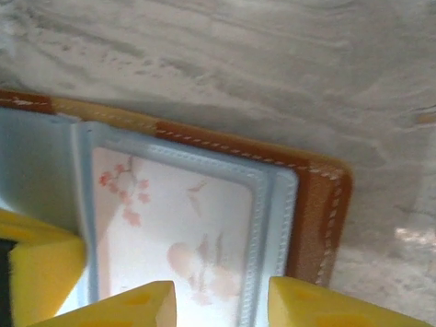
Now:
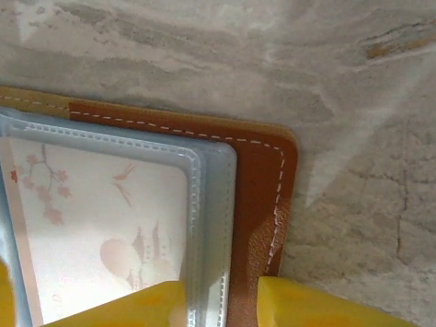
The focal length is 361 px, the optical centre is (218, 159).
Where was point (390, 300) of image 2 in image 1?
[420, 311]
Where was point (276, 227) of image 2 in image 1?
[328, 246]
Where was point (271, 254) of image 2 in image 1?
[322, 268]
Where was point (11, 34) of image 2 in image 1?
[117, 78]
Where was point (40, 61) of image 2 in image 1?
[140, 101]
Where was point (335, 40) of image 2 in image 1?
[392, 107]
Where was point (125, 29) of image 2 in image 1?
[220, 84]
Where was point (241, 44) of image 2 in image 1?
[317, 104]
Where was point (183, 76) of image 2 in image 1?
[265, 124]
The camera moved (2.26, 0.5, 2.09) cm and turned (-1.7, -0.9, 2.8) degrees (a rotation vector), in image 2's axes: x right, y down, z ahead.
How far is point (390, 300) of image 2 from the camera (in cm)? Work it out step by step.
Same point in image 1: (420, 311)
Lens distortion: small
With the camera's turn undone = (420, 311) rotated by (1.7, 0.9, -2.8) degrees = (432, 290)
Shift in x = 432 - 390 = 42 px
Pixels from centre = 432 - 218 = 214 px
Depth = (focal length * move right - pixels from centre * move ahead) / shift = (361 * 2.26 - 214 * 2.09) / 42 = (815.86 - 447.26) / 42 = 368.6 / 42 = 8.8 cm
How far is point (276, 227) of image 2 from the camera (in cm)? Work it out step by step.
Same point in image 1: (328, 246)
Lens distortion: small
With the camera's turn undone = (328, 246) rotated by (1.7, 0.9, -2.8) degrees = (337, 230)
Shift in x = 337 - 276 = 61 px
Pixels from centre = 337 - 218 = 119 px
Depth = (focal length * move right - pixels from centre * move ahead) / shift = (361 * 2.26 - 119 * 2.09) / 61 = (815.86 - 248.71) / 61 = 567.15 / 61 = 9.3 cm
